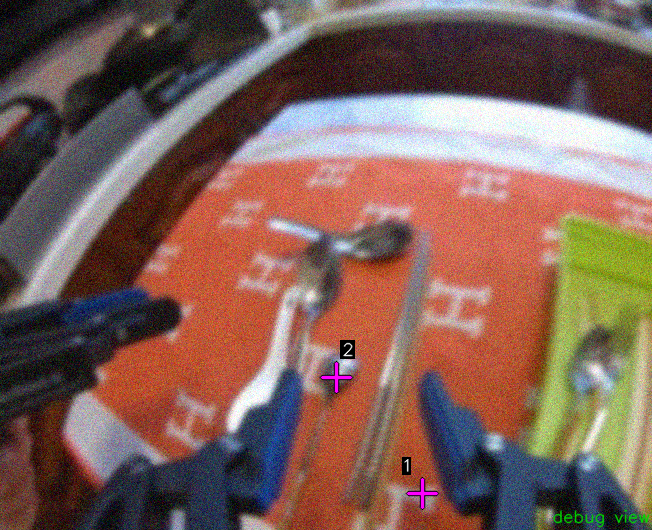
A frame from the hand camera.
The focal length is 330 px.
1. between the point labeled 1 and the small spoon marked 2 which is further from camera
The small spoon marked 2
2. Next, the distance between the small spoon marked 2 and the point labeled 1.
Approximately 10.0 centimetres
